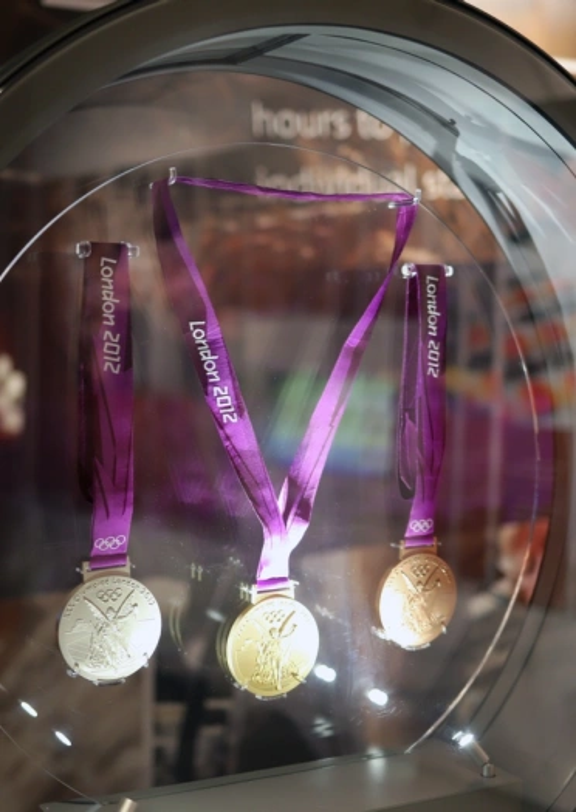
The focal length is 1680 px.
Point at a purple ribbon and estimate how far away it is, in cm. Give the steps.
Position in the image: (226, 384)
Endpoints: (236, 183), (288, 582)
Apparent span = √((288 - 236)² + (582 - 183)²) = 402 px
Physical span ≈ 33.0 cm
Distance = focal length · physical span / apparent span = 1680 · 33.0 / 402 = 137.9 cm
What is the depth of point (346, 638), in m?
1.434
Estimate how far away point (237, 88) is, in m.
1.330
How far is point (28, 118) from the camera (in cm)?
112.5
